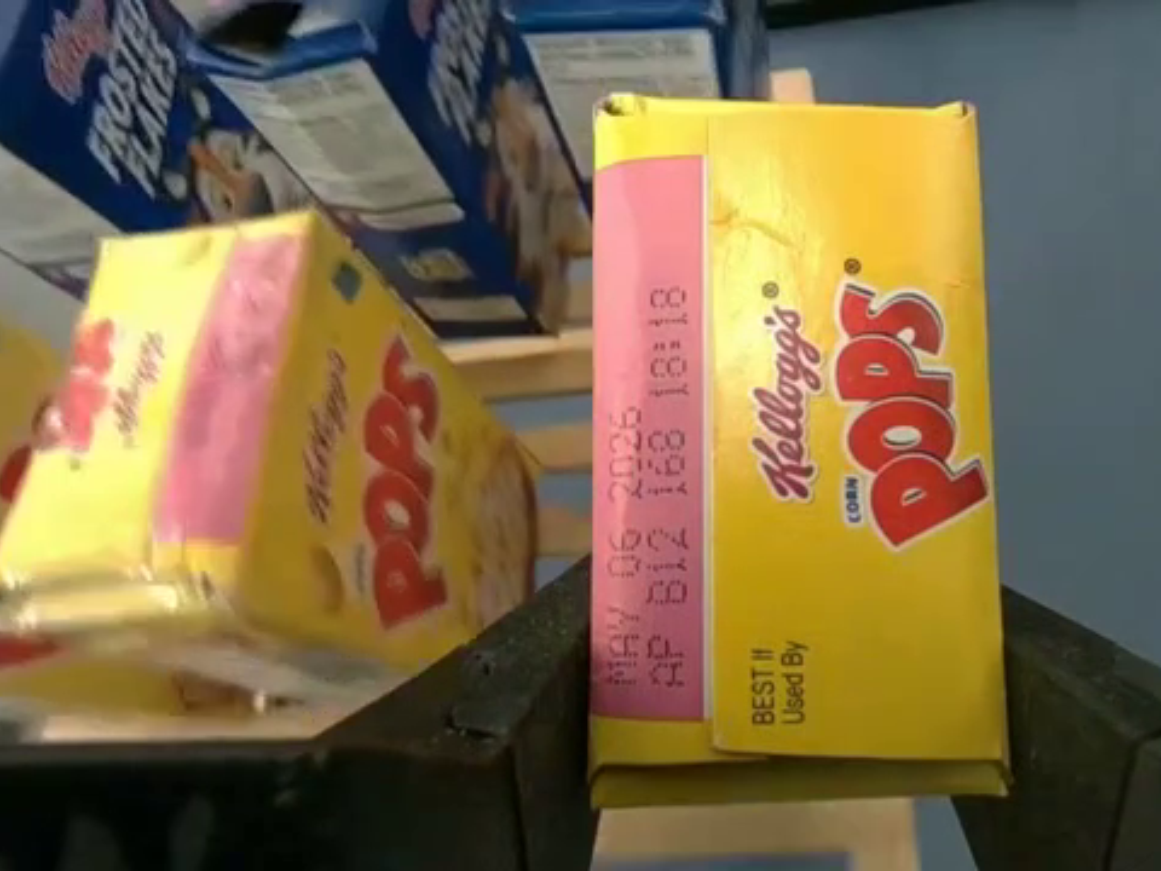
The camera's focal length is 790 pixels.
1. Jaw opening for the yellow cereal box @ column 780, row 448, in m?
0.037 m
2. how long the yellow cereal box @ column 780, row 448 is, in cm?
6.5 cm
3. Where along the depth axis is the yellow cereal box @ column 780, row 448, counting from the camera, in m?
0.071 m
